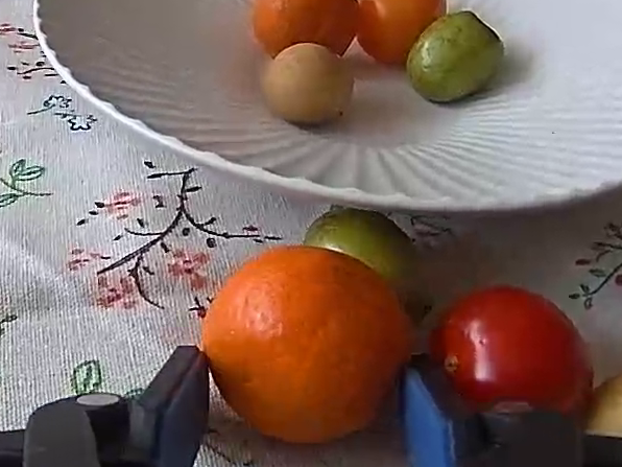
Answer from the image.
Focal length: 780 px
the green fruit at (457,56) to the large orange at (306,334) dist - 137 mm.
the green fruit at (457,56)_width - 32 mm.
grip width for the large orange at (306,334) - 39 mm.
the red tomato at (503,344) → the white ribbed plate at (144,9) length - 165 mm.
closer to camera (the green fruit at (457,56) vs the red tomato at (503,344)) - The red tomato.
